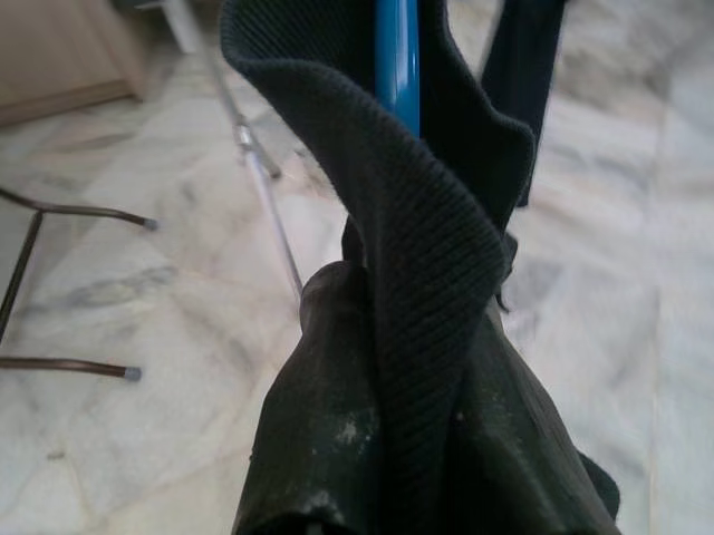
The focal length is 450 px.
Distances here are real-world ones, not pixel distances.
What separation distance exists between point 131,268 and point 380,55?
1053 mm

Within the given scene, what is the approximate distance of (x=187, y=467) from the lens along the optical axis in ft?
2.476

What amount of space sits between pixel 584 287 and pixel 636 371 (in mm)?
178

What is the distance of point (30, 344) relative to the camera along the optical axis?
0.920 meters

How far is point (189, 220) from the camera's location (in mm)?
1073

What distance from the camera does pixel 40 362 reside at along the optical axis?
0.780 meters

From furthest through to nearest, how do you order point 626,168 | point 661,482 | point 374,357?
point 626,168 > point 661,482 > point 374,357

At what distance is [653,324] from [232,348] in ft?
2.589

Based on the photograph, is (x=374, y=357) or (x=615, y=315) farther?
(x=615, y=315)

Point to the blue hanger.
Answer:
(396, 57)

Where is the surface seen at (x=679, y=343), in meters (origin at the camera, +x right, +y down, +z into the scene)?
(0.575, 0.126, 0.800)

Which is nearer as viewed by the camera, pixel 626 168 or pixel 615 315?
pixel 615 315

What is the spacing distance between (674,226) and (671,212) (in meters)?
0.039

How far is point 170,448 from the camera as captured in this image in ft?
2.543

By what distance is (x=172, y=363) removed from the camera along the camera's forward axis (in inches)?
34.00

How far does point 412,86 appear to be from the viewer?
0.087 metres

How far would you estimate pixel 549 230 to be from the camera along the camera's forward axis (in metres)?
0.954

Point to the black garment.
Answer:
[430,302]

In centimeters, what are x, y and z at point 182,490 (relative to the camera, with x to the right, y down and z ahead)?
(-29.1, 35.9, 73.4)
